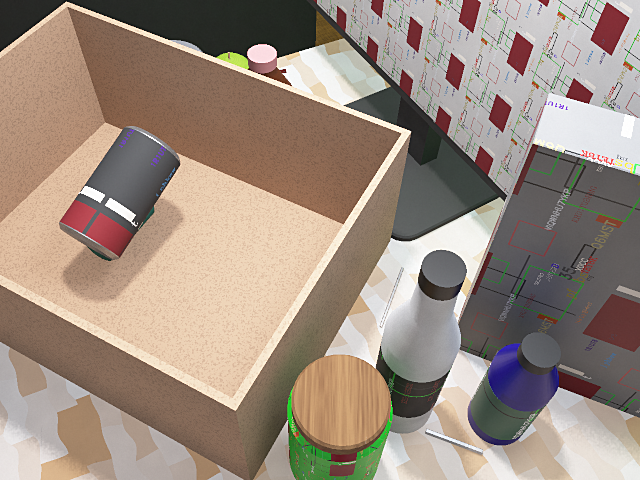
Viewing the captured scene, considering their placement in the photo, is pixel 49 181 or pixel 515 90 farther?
pixel 49 181

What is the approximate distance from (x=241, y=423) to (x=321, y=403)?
2.34 inches

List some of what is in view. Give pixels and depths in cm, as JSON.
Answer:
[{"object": "can", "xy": [121, 192], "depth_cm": 61.6}, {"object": "bottle", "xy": [515, 389], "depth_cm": 51.4}]

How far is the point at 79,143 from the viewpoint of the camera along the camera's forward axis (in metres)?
0.794

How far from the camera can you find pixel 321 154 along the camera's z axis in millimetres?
665

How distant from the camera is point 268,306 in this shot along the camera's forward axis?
0.671 metres

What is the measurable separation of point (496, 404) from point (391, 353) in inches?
4.50

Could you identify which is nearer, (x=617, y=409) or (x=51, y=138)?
(x=617, y=409)

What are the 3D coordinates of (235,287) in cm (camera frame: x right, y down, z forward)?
(-8.9, 5.0, 68.3)

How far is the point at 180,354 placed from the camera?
63.6 centimetres

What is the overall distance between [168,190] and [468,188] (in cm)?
35.2

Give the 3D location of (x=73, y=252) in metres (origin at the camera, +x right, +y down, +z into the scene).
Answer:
(-0.268, 0.014, 0.704)

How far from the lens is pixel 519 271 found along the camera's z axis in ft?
1.712

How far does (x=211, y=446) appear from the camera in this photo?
0.538 metres

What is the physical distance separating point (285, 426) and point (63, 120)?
43.6 cm

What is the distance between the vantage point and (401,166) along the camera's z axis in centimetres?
61.4

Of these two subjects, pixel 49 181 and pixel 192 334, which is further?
pixel 49 181

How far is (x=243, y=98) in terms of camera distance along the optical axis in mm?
659
